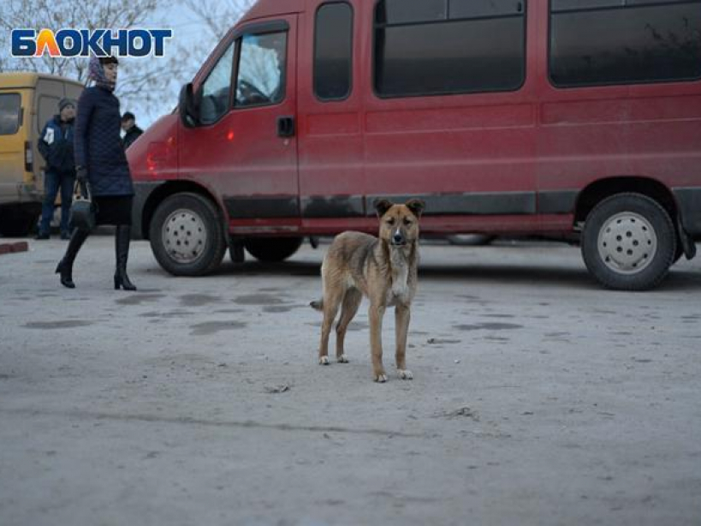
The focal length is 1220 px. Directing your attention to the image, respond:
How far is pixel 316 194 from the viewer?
11.7 metres

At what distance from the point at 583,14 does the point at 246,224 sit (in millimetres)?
3813

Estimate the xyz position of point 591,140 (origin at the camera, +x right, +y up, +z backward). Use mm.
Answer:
(2109, 1073, -10619)

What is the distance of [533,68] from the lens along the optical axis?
10.7 m

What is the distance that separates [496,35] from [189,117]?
3.17 metres

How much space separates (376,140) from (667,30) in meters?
2.79

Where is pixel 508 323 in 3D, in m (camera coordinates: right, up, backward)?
(1.10, -0.42, -8.42)

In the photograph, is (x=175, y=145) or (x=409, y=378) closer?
(x=409, y=378)

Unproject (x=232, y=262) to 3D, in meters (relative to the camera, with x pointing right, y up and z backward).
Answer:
(-1.36, 0.00, -14.01)

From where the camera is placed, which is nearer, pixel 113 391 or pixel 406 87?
pixel 113 391

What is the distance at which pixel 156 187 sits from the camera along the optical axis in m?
12.3

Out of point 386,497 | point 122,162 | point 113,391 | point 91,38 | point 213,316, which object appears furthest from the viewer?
point 91,38

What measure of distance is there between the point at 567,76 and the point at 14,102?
11.4 metres

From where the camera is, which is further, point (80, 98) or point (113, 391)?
point (80, 98)

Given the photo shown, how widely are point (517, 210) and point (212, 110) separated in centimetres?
325

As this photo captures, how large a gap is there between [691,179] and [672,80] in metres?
0.86

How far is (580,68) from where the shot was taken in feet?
34.9

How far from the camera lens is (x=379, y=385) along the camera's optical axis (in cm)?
601

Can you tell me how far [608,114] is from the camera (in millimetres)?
10502

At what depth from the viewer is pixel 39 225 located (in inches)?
736

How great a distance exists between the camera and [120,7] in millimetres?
28073

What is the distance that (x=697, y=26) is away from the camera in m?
10.3

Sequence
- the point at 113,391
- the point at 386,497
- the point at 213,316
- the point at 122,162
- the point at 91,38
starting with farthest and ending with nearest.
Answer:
the point at 91,38 → the point at 122,162 → the point at 213,316 → the point at 113,391 → the point at 386,497
